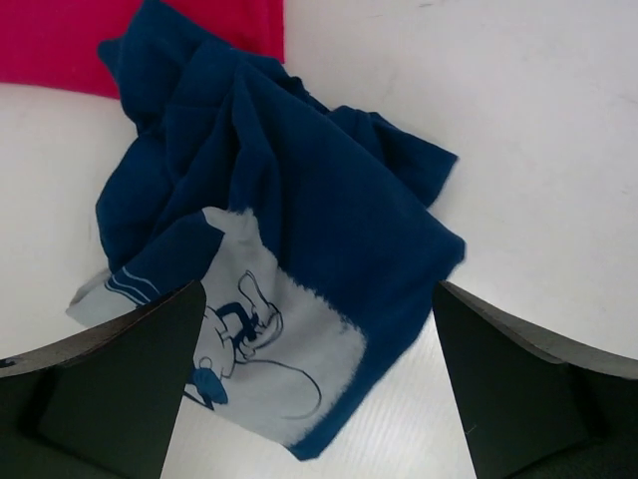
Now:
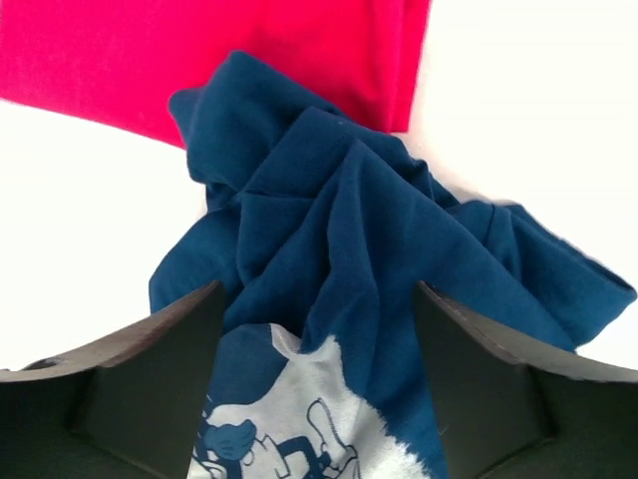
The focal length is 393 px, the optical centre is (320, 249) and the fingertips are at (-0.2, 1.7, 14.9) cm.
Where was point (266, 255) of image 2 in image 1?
[189, 157]
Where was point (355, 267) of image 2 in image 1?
[257, 143]
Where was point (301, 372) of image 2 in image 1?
[231, 251]
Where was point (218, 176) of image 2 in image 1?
[145, 99]
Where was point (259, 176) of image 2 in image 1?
[176, 92]
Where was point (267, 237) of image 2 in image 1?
[188, 140]
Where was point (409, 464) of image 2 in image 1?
[319, 304]
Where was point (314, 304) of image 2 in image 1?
[232, 179]
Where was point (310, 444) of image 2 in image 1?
[242, 308]
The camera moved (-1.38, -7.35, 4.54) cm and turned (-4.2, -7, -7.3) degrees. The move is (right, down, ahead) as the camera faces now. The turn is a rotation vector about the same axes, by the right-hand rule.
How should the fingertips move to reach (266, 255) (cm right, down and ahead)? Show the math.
In image 1: (189, 157)
Lens distortion: small
Corrected for the turn = (189, 157) rotated by (4.2, 7, 7.3) degrees = (252, 117)
Parallax in y = 117 − 255 = -138 px
Pixels from centre = 117 − 249 = -132 px
Depth = (focal length × move down − pixels from centre × move ahead) ÷ parallax = (393 × (-7.35) − (-132) × 4.54) ÷ (-138) = (-2888.55 − (-599.28)) ÷ (-138) = -2289.27 ÷ (-138) = 16.6 cm
Right of the camera = (x − centre x) × depth ÷ focal length = (266 − 320) × 16.6 ÷ 393 = -2.3 cm
Down from the camera = (y − centre y) × depth ÷ focal length = (255 − 249) × 16.6 ÷ 393 = 0.3 cm
Offset = (right, down, depth) − fingertips = (-2.3, 0.3, 16.6) − (-0.2, 1.7, 14.9) = (-2.1, -1.4, 1.7) cm
Would the fingertips close on that exact spot? no
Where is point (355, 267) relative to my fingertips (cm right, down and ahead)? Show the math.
In image 1: (257, 143)
Lens distortion: small
Corrected for the turn = (257, 143) rotated by (4.2, 7, 7.3) degrees = (320, 108)
Parallax in y = 108 − 267 = -159 px
Pixels from centre = 108 − 249 = -141 px
Depth = (focal length × move down − pixels from centre × move ahead) ÷ parallax = (393 × (-7.35) − (-141) × 4.54) ÷ (-159) = (-2888.55 − (-640.14)) ÷ (-159) = -2248.41 ÷ (-159) = 14.1 cm
Right of the camera = (x − centre x) × depth ÷ focal length = (355 − 320) × 14.1 ÷ 393 = 1.3 cm
Down from the camera = (y − centre y) × depth ÷ focal length = (267 − 249) × 14.1 ÷ 393 = 0.6 cm
Offset = (right, down, depth) − fingertips = (1.3, 0.6, 14.1) − (-0.2, 1.7, 14.9) = (1.5, -1.1, -0.8) cm
Would the fingertips close on that exact spot? maybe
